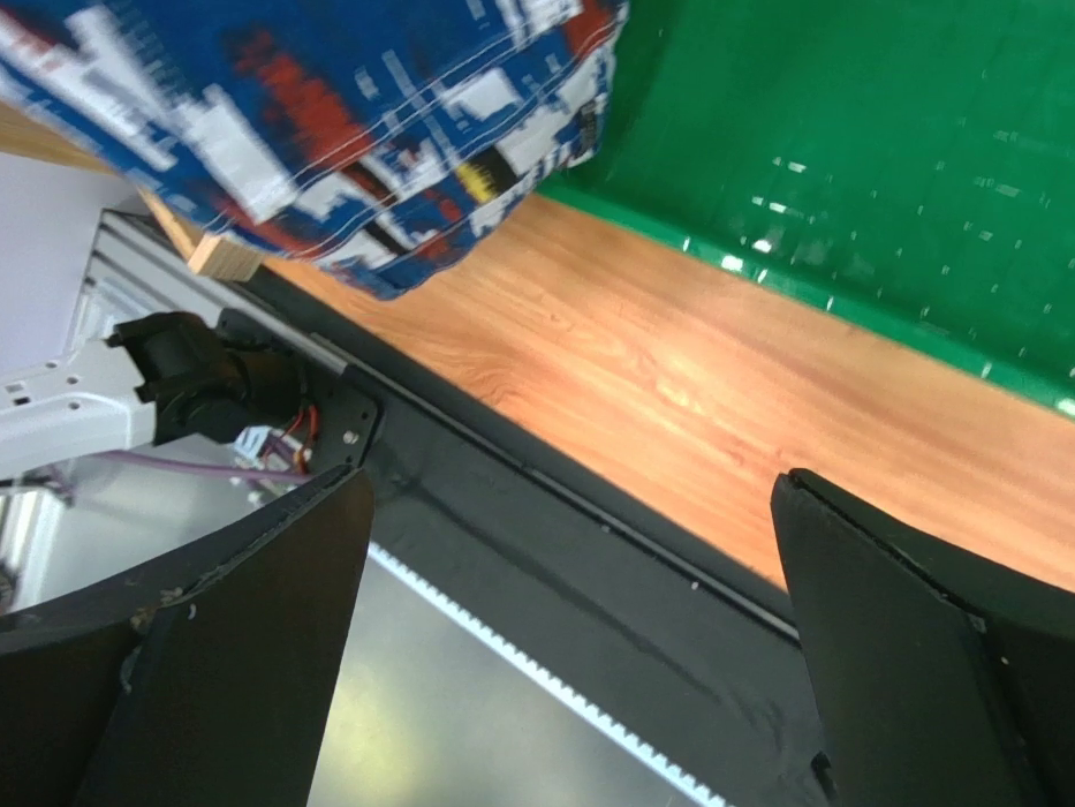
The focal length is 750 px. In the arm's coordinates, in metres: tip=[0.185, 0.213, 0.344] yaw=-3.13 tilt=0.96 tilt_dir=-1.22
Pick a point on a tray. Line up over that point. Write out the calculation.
Tray: pixel (979, 158)
Spot straight below the gripper: (809, 419)
Offset right in the picture ~ 0.094 m
Offset up in the picture ~ 0.145 m
Picture right, in the arm's axes = (cos(yaw), sin(yaw)) = (cos(-3.13), sin(-3.13)) = (-1.000, -0.012)
Picture up, in the arm's axes = (-sin(yaw), cos(yaw)) = (0.012, -1.000)
Move = offset right * picture right + offset up * picture up = 0.094 * (-1.000, -0.012) + 0.145 * (0.012, -1.000) = (-0.092, -0.146) m
New position = tip + move = (0.185, 0.213) + (-0.092, -0.146) = (0.093, 0.067) m
Distance to move = sqrt((-0.092)**2 + (-0.146)**2) = 0.173 m
Lined up to begin with (within 0.02 m)? 0.173 >= 0.02, so no
